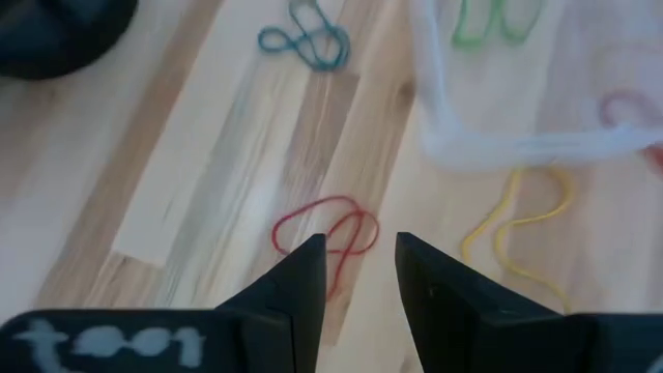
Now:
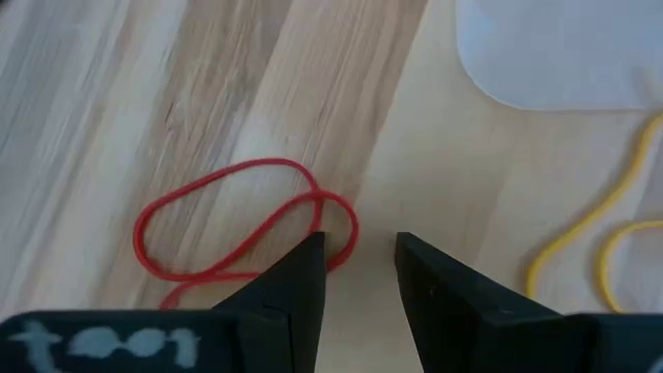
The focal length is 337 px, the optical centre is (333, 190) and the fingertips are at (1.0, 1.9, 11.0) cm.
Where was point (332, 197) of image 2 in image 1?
[366, 213]
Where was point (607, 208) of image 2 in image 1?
[498, 215]
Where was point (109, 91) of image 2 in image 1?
[256, 172]
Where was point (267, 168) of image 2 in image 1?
[335, 201]
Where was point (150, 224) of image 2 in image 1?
[279, 229]
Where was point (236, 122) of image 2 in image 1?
[320, 179]
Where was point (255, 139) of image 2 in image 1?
[329, 186]
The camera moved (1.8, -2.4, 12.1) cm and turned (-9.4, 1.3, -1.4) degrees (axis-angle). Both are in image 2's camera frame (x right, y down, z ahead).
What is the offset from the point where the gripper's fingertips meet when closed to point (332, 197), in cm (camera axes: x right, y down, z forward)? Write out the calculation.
In image 1: (366, 213)
Lens distortion: small
With the camera's turn undone = (366, 213) rotated by (9.4, -1.3, 1.4) degrees = (358, 158)
Parallax in y = 158 - 197 = -39 px
Pixels from centre = 158 - 190 = -32 px
Depth = (focal length * move down - pixels from centre * move ahead) / parallax = (337 * (-2.4) - (-32) * 12.1) / (-39) = (-808.8 - (-387.2)) / (-39) = -421.6 / (-39) = 10.8 cm
Right of the camera = (x - centre x) * depth / focal length = (332 - 333) * 10.8 / 337 = 0.0 cm
Down from the camera = (y - centre y) * depth / focal length = (197 - 190) * 10.8 / 337 = 0.2 cm
Offset = (right, down, depth) - fingertips = (0.0, 0.2, 10.8) - (1.0, 1.9, 11.0) = (-1.0, -1.7, -0.2) cm
Between the fingers? maybe
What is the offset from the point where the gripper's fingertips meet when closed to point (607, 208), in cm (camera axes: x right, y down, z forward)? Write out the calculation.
In image 1: (498, 215)
Lens distortion: small
With the camera's turn undone = (498, 215) rotated by (9.4, -1.3, 1.4) degrees = (489, 164)
Parallax in x = 489 - 607 = -118 px
Pixels from centre = 489 - 333 = 156 px
Depth = (focal length * move right - pixels from centre * move ahead) / parallax = (337 * 1.8 - 156 * 12.1) / (-118) = (606.6 - 1887.6) / (-118) = -1281 / (-118) = 10.9 cm
Right of the camera = (x - centre x) * depth / focal length = (607 - 333) * 10.9 / 337 = 8.9 cm
Down from the camera = (y - centre y) * depth / focal length = (208 - 190) * 10.9 / 337 = 0.6 cm
Offset = (right, down, depth) - fingertips = (8.9, 0.6, 10.9) - (1.0, 1.9, 11.0) = (7.9, -1.3, -0.1) cm
Between the fingers? no
